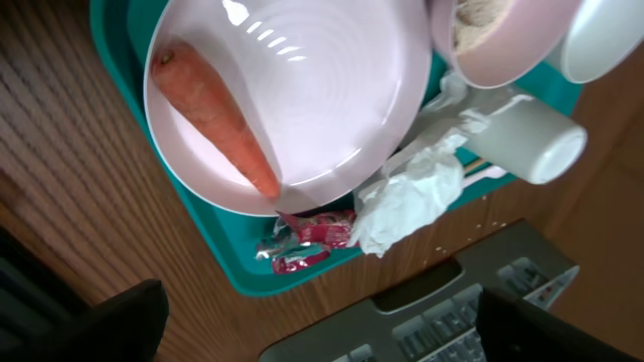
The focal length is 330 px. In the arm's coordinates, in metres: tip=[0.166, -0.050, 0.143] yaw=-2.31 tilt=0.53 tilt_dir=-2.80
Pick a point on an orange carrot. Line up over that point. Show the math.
Orange carrot: pixel (188, 81)
Going straight down, the gripper lands at: (222, 118)
Offset right in the picture ≈ -0.012 m
Offset up in the picture ≈ 0.023 m
Picture right, in the arm's axes = (cos(yaw), sin(yaw)) = (cos(-2.31), sin(-2.31)) = (-0.674, -0.739)
Picture up, in the arm's axes = (-sin(yaw), cos(yaw)) = (0.739, -0.674)
Move = offset right * picture right + offset up * picture up = -0.012 * (-0.674, -0.739) + 0.023 * (0.739, -0.674) = (0.025, -0.007) m
Goal = tip + move = (0.166, -0.050) + (0.025, -0.007) = (0.191, -0.057) m
Distance to move = sqrt(0.025^2 + (-0.007)^2) = 0.026 m
Lined up before the move (within 0.02 m)? 0.026 >= 0.02, so no
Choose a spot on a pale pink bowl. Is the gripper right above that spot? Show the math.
Pale pink bowl: pixel (519, 43)
Going straight down, the gripper lands at: (222, 118)
Offset right in the picture ≈ 0.217 m
Offset up in the picture ≈ 0.015 m
Picture right, in the arm's axes = (cos(yaw), sin(yaw)) = (cos(-2.31), sin(-2.31)) = (-0.674, -0.739)
Picture up, in the arm's axes = (-sin(yaw), cos(yaw)) = (0.739, -0.674)
Move = offset right * picture right + offset up * picture up = 0.217 * (-0.674, -0.739) + 0.015 * (0.739, -0.674) = (-0.135, -0.170) m
Goal = tip + move = (0.166, -0.050) + (-0.135, -0.170) = (0.031, -0.220) m
Distance to move = sqrt((-0.135)^2 + (-0.170)^2) = 0.217 m
Lined up (within 0.02 m)? 0.217 >= 0.02, so no
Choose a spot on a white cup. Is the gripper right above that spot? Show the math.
White cup: pixel (530, 142)
Going straight down, the gripper lands at: (222, 118)
Offset right in the picture ≈ 0.227 m
Offset up in the picture ≈ -0.054 m
Picture right, in the arm's axes = (cos(yaw), sin(yaw)) = (cos(-2.31), sin(-2.31)) = (-0.674, -0.739)
Picture up, in the arm's axes = (-sin(yaw), cos(yaw)) = (0.739, -0.674)
Move = offset right * picture right + offset up * picture up = 0.227 * (-0.674, -0.739) + (-0.054) * (0.739, -0.674) = (-0.193, -0.131) m
Goal = tip + move = (0.166, -0.050) + (-0.193, -0.131) = (-0.027, -0.181) m
Distance to move = sqrt((-0.193)^2 + (-0.131)^2) = 0.233 m
Lined up (within 0.02 m)? 0.233 >= 0.02, so no
